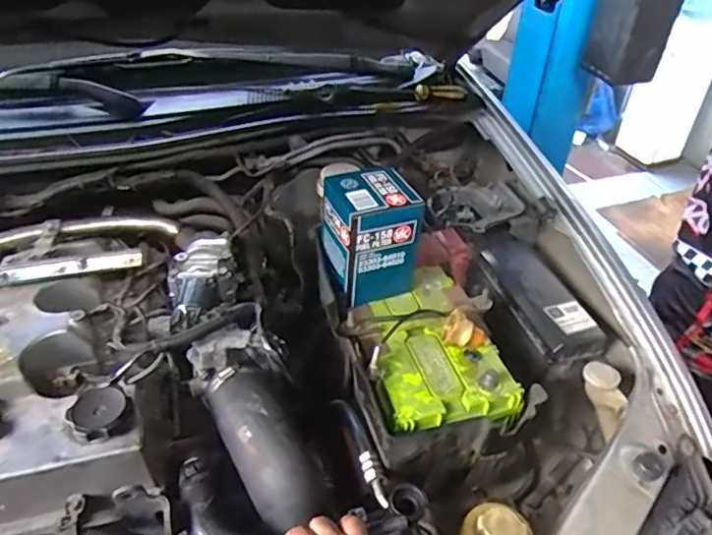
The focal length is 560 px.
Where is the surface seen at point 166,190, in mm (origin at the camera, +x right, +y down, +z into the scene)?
(-323, -132, 955)

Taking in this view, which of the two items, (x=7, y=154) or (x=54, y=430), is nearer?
(x=54, y=430)

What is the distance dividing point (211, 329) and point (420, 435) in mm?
289

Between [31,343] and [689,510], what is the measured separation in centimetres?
79.3

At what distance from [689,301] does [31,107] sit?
4.098 feet

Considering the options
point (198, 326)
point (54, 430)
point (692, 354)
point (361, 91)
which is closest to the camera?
point (54, 430)

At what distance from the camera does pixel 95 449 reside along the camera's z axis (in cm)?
58.5

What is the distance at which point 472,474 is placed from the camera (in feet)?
2.473

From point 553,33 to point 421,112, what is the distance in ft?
3.715

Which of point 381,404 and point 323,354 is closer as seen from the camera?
point 381,404

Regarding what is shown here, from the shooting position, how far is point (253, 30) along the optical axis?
875 mm

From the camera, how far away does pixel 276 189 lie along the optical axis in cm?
102.0

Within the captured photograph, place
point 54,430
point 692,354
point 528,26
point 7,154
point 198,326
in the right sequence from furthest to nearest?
1. point 528,26
2. point 692,354
3. point 7,154
4. point 198,326
5. point 54,430

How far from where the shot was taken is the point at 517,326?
0.785 metres

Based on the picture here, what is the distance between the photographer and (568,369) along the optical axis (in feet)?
2.530

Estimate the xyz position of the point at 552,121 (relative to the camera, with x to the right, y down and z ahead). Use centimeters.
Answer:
(72.6, -54.1, 207.2)

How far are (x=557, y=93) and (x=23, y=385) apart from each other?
1.918 meters

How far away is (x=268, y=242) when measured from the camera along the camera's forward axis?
1.127 meters

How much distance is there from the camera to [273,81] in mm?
1004

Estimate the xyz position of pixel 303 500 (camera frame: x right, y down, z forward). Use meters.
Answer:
(-0.058, 0.257, 0.618)

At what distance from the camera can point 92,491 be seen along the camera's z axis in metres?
0.600

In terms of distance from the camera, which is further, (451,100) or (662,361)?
(451,100)

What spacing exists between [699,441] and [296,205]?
68.7 cm
